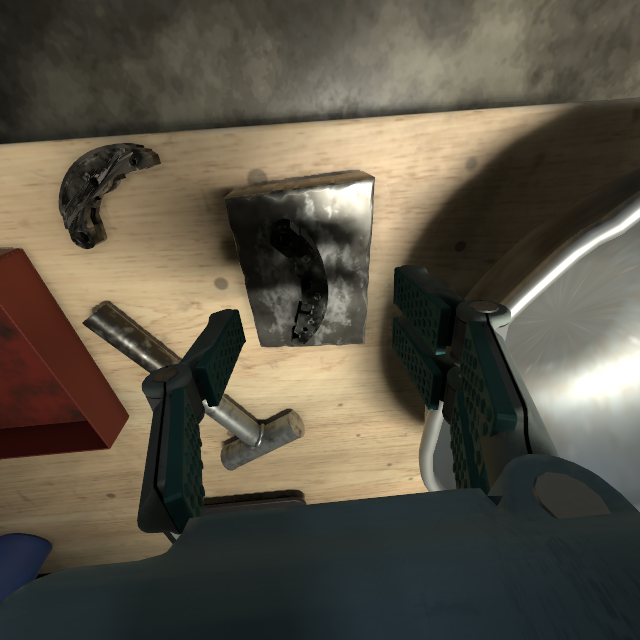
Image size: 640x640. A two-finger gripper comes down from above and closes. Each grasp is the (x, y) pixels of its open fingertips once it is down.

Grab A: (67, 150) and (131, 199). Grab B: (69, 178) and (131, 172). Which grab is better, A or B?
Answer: A

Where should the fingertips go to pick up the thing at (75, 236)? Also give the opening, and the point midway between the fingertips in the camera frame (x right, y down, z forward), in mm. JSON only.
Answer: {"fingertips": [[60, 154], [127, 206]], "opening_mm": 44, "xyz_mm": [-149, -92, 190]}

